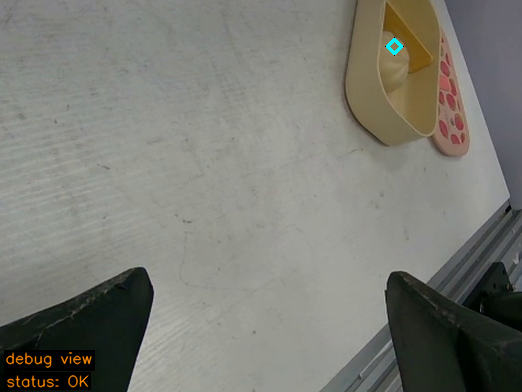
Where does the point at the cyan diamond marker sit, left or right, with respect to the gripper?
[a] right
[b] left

[a] right

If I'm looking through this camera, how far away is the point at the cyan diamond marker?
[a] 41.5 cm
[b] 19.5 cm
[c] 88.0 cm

[a] 41.5 cm

